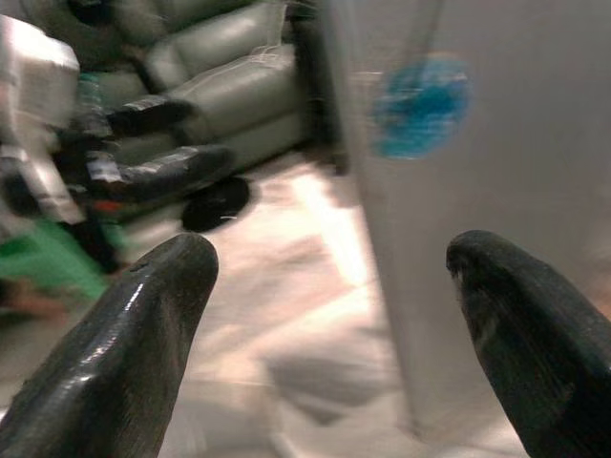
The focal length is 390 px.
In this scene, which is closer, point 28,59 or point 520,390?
point 520,390

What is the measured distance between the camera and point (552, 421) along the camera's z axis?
63mm

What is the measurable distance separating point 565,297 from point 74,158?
26.5 cm

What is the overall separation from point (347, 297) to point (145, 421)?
96.0 centimetres

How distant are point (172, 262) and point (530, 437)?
0.248 feet

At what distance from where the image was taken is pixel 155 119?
0.967 feet

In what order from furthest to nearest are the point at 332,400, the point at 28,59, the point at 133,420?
the point at 332,400 > the point at 28,59 > the point at 133,420

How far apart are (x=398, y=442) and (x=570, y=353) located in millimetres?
876

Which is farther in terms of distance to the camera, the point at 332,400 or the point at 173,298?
the point at 332,400

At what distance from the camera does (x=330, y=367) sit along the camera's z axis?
2.920 feet

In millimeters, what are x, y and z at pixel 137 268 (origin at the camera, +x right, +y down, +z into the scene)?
(-33, 9, 76)

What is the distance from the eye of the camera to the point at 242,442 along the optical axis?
836 millimetres

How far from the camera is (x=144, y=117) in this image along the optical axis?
11.35 inches

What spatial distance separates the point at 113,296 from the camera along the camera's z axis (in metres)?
0.07

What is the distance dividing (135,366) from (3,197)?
9.43 inches

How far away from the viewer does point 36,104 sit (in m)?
0.21

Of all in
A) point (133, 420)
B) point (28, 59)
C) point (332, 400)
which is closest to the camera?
point (133, 420)

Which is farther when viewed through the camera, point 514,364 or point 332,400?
point 332,400

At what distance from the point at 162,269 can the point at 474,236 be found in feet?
0.24

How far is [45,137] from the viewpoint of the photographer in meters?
0.23

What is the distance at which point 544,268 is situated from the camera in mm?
74

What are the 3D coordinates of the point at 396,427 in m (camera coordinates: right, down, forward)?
(0.195, 0.432, 0.813)

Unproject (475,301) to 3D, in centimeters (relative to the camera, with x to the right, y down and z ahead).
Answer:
(3.9, 1.8, 8.7)
